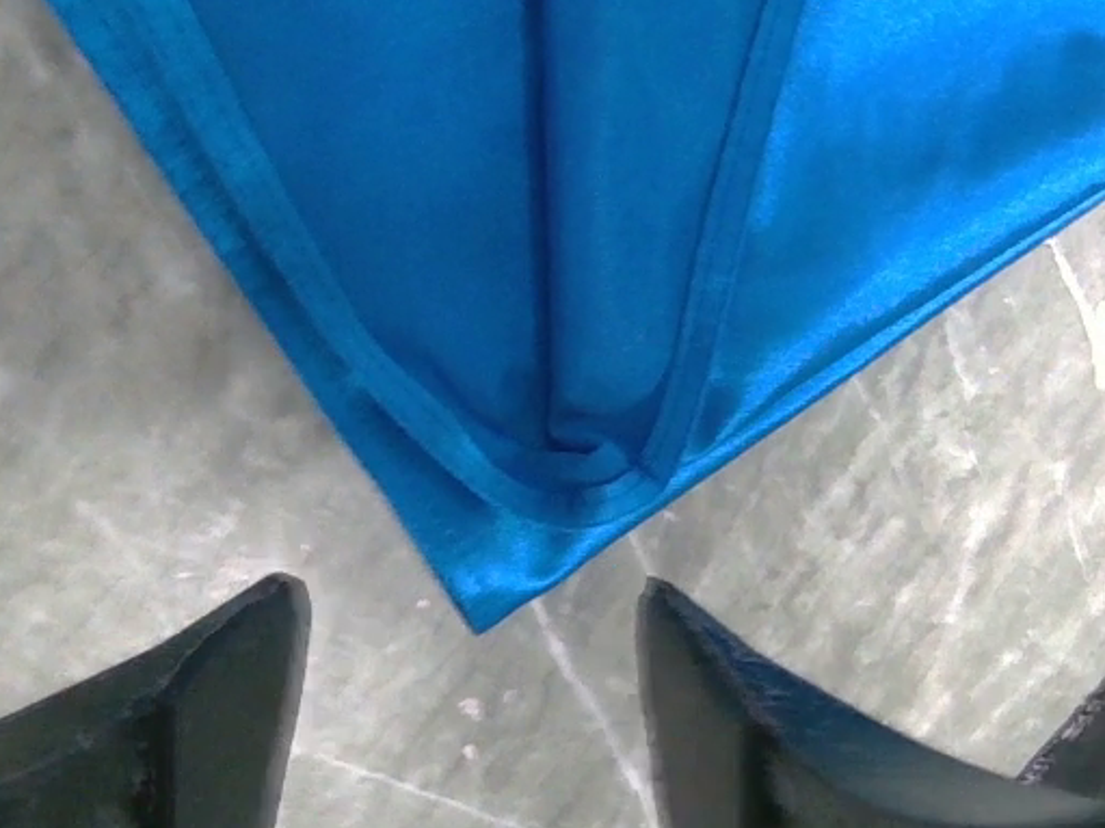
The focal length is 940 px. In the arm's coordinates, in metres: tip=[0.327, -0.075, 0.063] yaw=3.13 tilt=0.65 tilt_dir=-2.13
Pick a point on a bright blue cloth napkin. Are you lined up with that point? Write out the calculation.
Bright blue cloth napkin: pixel (587, 191)
Spot straight below the gripper: (395, 500)
Error right in the picture ≈ 0.042 m
Error up in the picture ≈ 0.059 m
Picture right, in the arm's axes = (cos(yaw), sin(yaw)) = (cos(3.13), sin(3.13)) = (-1.000, 0.012)
Picture up, in the arm's axes = (-sin(yaw), cos(yaw)) = (-0.012, -1.000)
Move = error right × picture right + error up × picture up = 0.042 × (-1.000, 0.012) + 0.059 × (-0.012, -1.000) = (-0.043, -0.058) m
Goal = tip + move = (0.327, -0.075) + (-0.043, -0.058) = (0.284, -0.133) m
Length of the move = √((-0.043)² + (-0.058)²) = 0.072 m
Lined up (within 0.02 m)? 0.072 ≥ 0.02, so no
